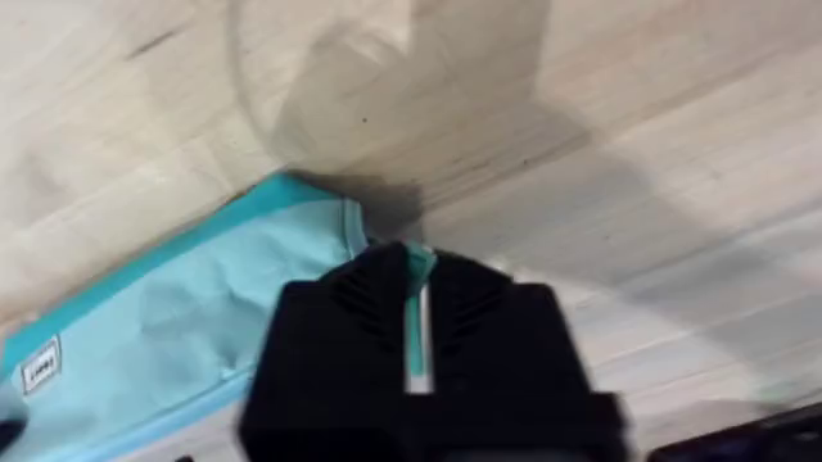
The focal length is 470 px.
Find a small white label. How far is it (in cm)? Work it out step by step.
Location: (41, 367)
Edge pixels: (23, 384), (60, 350)
Apparent span = √((60 − 23)² + (384 − 350)²) = 50 px
Physical span ≈ 2.9 cm
Depth = focal length × physical span ÷ apparent span = 470 × 2.9 ÷ 50 = 27.3 cm
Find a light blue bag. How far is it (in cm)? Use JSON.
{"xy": [135, 359], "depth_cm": 23.6}
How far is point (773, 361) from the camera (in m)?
0.306
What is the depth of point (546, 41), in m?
0.214
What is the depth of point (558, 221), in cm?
25.8
